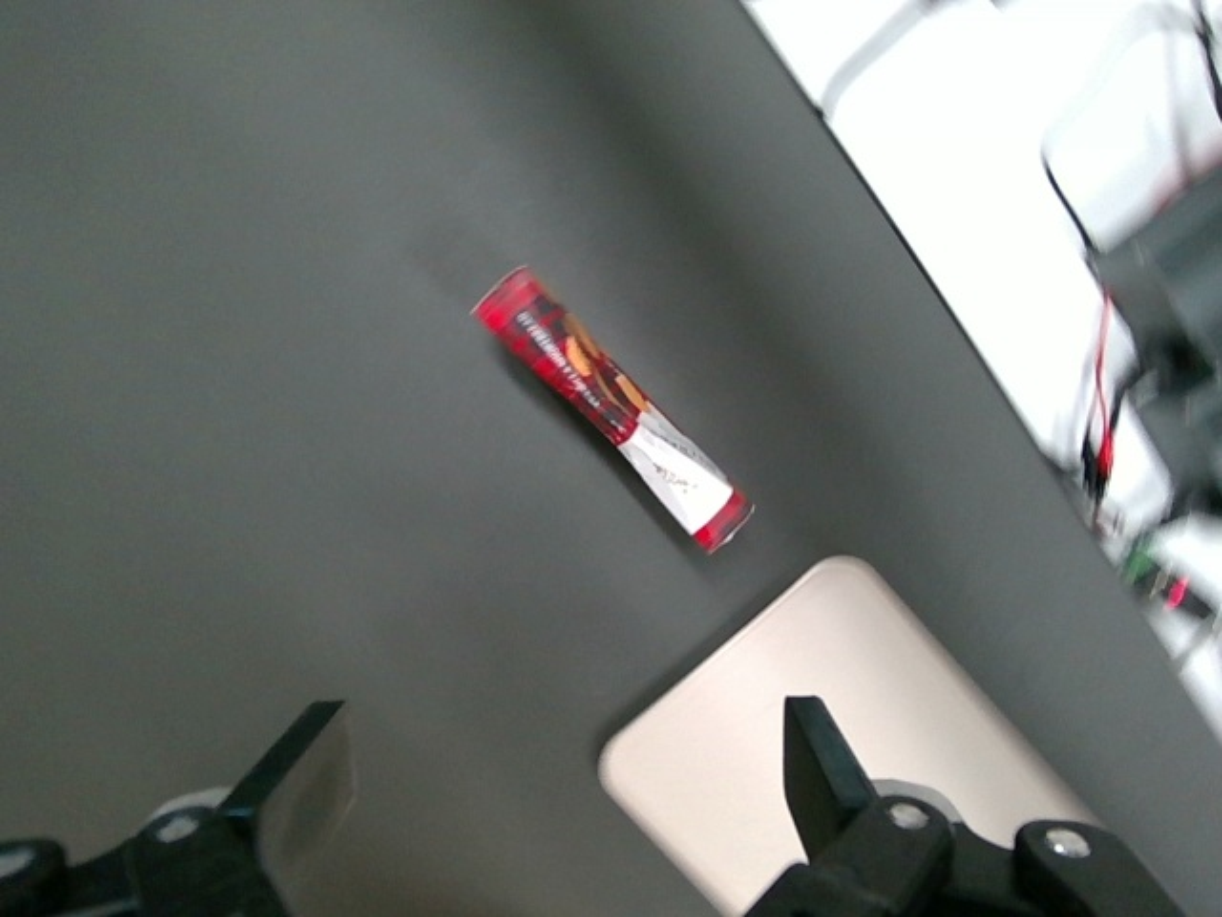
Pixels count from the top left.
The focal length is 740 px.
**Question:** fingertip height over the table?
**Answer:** 0.402 metres

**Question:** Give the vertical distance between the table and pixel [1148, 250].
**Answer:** 0.052 metres

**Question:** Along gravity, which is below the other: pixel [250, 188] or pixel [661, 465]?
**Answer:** Pixel [250, 188]

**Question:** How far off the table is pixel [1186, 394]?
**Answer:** 0.047 metres

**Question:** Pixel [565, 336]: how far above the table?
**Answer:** 0.099 metres

